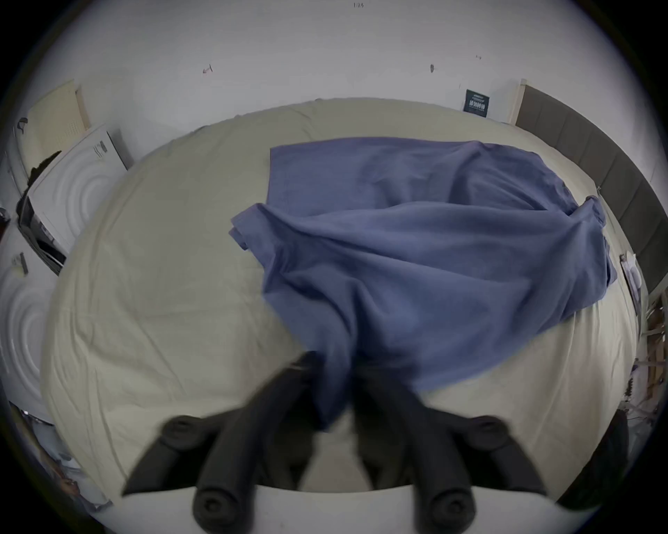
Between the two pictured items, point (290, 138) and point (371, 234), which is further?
point (290, 138)

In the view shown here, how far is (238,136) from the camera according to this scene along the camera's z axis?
14.07 inches

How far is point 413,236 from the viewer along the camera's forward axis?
0.463 feet

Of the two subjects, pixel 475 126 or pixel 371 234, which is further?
pixel 475 126

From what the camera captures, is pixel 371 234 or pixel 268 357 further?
pixel 371 234

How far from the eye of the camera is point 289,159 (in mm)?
232

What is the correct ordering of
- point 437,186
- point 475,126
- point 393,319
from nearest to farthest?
point 393,319 < point 437,186 < point 475,126

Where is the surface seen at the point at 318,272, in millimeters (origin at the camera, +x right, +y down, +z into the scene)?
(-11, 3, 136)

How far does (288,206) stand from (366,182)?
86 millimetres

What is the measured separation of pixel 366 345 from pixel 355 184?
0.16 metres

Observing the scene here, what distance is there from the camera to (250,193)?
0.673ft

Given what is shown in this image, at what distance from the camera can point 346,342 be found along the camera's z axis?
108 mm

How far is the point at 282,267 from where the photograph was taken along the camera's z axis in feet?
0.47

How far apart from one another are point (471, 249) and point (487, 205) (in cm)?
8.2

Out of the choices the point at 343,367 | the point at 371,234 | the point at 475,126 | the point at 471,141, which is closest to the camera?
the point at 343,367

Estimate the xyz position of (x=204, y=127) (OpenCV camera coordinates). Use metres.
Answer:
(-0.540, -0.587, 0.567)

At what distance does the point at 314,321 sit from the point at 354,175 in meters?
0.16

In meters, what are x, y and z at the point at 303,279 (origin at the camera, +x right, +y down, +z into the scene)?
(-0.021, 0.008, 0.135)

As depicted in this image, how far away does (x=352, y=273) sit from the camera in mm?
135

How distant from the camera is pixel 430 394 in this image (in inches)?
3.82

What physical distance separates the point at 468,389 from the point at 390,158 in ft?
0.82

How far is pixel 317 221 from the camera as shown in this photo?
5.96 inches

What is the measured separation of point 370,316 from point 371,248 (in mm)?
49
